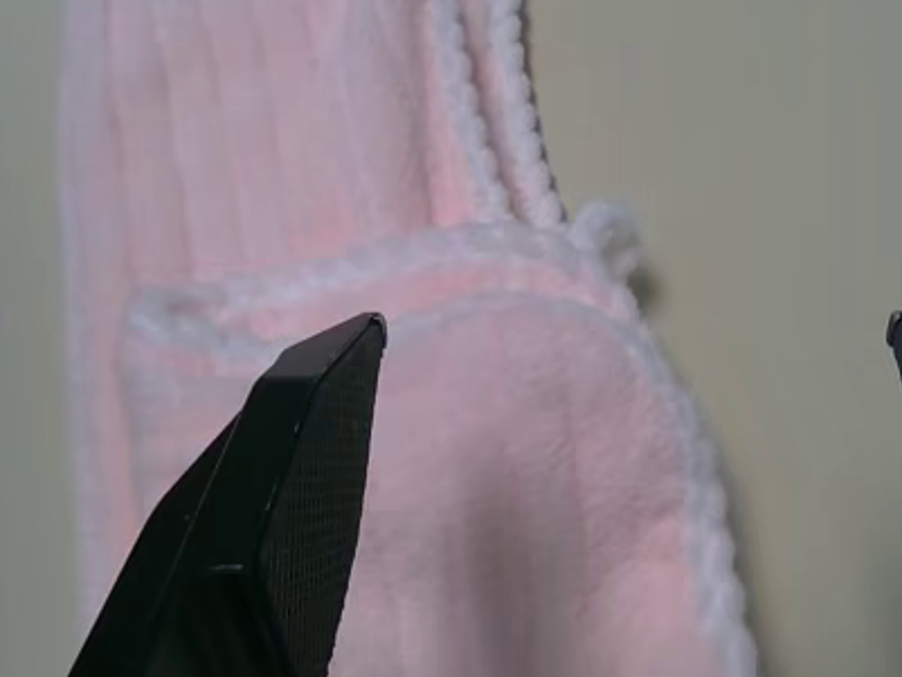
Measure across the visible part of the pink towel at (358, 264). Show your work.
Actual size ≈ 14.5 cm
Opposite edges: (71, 328), (613, 209)
Size in the image = √((613 - 71)² + (328 - 209)²) = 555 px
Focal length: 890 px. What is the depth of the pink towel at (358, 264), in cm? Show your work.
Distance = focal length · actual size / size in the image = 890 · 14.5 / 555 = 23.3 cm
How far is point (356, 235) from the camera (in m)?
0.228
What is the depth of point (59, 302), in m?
0.234
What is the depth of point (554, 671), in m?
0.187
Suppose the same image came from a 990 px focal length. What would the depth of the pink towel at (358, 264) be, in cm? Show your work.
Distance = focal length · actual size / size in the image = 990 · 14.5 / 555 = 25.9 cm
